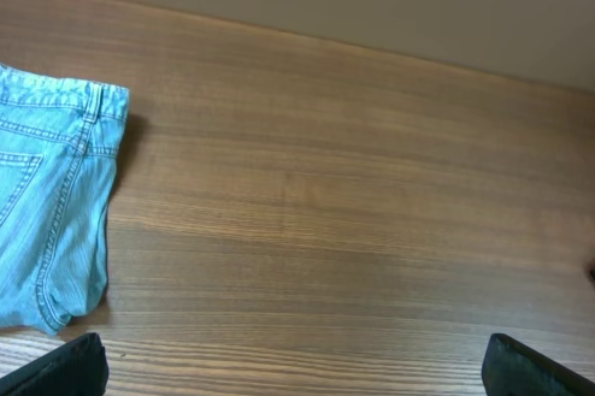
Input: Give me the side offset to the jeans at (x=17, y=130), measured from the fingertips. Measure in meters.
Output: 0.297 meters to the left.
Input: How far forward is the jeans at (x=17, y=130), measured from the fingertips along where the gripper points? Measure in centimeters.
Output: Around 33.4 centimeters.
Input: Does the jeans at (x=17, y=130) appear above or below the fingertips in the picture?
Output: Above.
